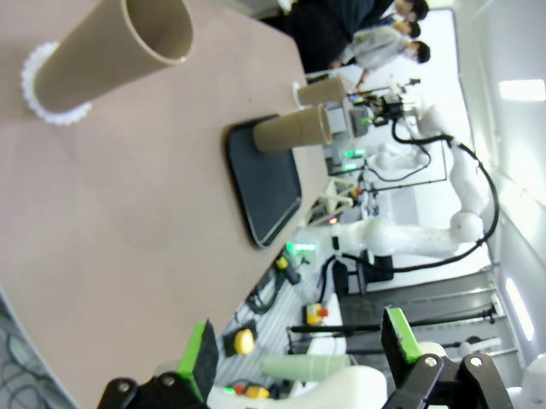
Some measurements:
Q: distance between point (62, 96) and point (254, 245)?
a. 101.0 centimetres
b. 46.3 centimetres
b
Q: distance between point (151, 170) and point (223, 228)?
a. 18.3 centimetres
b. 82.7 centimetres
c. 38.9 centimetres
a
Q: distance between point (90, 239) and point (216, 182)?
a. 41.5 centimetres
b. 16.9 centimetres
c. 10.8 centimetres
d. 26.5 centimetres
d
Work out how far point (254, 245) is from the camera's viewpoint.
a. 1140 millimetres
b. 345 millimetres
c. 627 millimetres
c
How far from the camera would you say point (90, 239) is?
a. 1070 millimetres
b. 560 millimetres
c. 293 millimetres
c
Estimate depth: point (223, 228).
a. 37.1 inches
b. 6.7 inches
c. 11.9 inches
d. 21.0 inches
d
